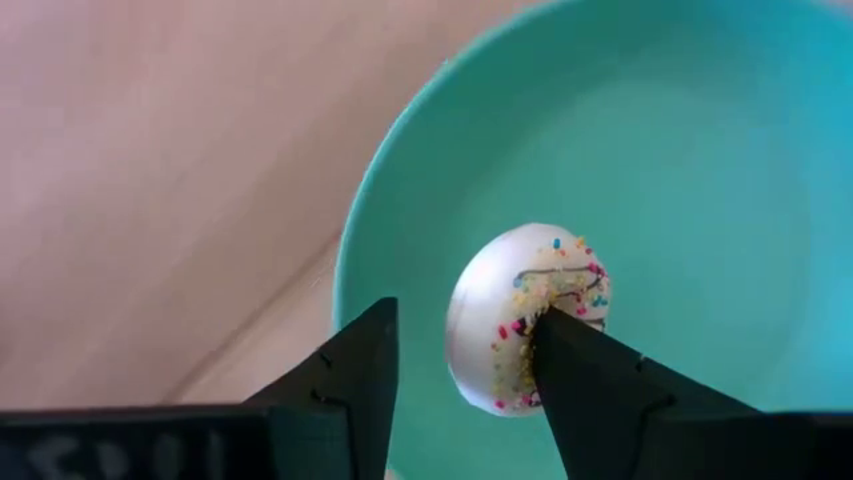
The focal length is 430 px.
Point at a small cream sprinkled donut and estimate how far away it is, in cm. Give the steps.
Location: (537, 271)
Edges: (460, 390), (582, 238)
Apparent size = sqrt((582 - 460)**2 + (390 - 238)**2) = 195 px
True size ~ 4.7 cm
Depth = focal length * true size / apparent size = 430 * 4.7 / 195 = 10.4 cm
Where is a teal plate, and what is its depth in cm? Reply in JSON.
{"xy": [637, 122], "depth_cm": 13.7}
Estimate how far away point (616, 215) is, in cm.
14.6
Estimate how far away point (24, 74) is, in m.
0.131
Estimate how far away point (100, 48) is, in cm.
13.0
